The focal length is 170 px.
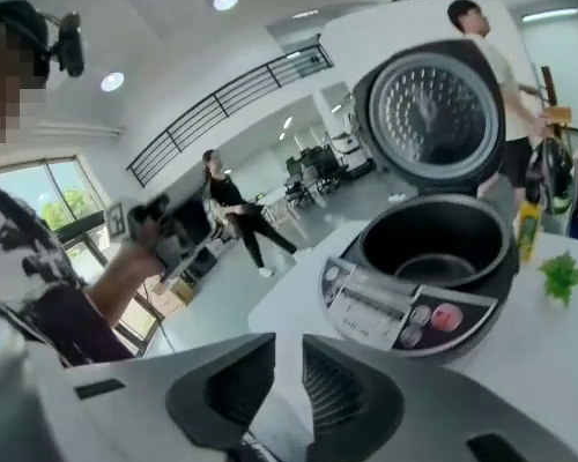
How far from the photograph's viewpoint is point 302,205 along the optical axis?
4.277m

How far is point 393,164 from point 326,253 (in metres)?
0.430

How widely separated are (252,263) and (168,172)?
11.371 ft

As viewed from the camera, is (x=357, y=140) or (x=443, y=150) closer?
(x=443, y=150)

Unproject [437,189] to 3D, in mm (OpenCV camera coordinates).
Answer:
(308, -94, 296)

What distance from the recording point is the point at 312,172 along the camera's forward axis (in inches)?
146.55

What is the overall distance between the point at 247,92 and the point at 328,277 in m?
5.274

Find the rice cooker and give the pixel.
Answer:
(432, 263)

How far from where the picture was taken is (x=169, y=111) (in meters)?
3.731

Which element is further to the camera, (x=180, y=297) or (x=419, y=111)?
(x=180, y=297)

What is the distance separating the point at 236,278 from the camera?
9.866 ft

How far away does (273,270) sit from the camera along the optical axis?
2424 millimetres

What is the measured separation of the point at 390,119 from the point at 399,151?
0.238ft

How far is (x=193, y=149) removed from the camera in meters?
3.977

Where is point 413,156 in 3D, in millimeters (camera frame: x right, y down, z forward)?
(262, -166, 314)

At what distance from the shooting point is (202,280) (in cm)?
394.3

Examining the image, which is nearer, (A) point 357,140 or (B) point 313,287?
(B) point 313,287

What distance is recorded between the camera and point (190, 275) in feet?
12.959
